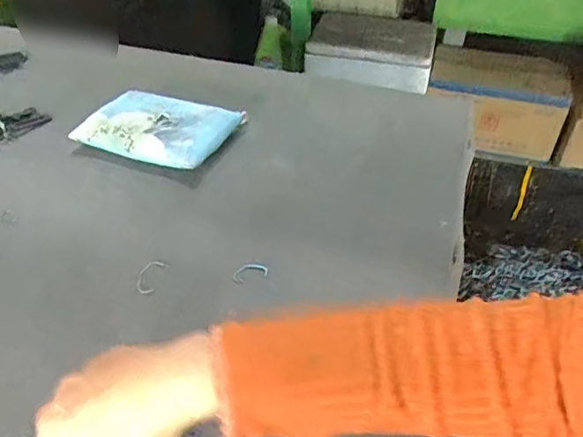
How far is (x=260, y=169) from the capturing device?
1.990 feet

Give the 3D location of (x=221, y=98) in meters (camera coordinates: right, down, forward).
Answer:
(-0.100, -0.173, 0.764)

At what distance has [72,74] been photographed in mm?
782

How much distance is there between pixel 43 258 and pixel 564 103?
1.700 m

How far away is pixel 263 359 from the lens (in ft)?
0.902

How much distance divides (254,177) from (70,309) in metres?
0.237

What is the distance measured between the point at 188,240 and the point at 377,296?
0.607 feet

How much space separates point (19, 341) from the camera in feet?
1.423

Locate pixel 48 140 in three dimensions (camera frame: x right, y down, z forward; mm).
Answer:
(-301, -97, 661)

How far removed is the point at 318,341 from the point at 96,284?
269mm

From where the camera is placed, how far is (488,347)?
28.2 centimetres

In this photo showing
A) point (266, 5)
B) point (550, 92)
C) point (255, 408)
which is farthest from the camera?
point (266, 5)

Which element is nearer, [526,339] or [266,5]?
[526,339]

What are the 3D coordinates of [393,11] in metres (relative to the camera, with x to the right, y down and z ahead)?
(0.360, -0.728, 1.875)

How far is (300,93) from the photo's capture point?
0.746 meters

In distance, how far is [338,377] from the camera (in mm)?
273

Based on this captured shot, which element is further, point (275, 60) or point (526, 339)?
point (275, 60)

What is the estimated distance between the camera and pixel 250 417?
0.271 metres

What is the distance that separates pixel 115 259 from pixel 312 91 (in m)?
0.385

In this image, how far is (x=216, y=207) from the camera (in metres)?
0.547

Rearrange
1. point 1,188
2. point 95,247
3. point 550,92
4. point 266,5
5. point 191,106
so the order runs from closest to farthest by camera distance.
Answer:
point 95,247 < point 1,188 < point 191,106 < point 550,92 < point 266,5

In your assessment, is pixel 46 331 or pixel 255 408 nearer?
pixel 255 408

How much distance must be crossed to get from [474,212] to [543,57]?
1.121 meters
